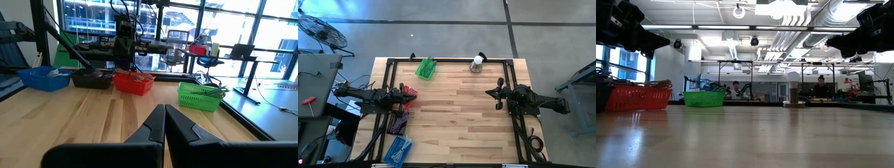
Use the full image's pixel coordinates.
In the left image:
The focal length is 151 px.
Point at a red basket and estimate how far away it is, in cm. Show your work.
Position in the image: (134, 81)
Endpoints: (113, 78), (152, 86)
Size in pixels = √((152 - 113)² + (86 - 78)²) = 40 px
Physical size ≈ 15.9 cm
Depth = focal length · physical size / size in pixels = 151 · 15.9 / 40 = 60.0 cm
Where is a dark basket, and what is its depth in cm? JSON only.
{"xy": [92, 78], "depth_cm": 58.7}
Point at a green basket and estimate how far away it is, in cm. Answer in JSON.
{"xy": [200, 97], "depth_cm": 51.1}
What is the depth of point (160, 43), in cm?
118.8
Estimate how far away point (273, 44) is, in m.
4.008
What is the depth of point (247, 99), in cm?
285.8
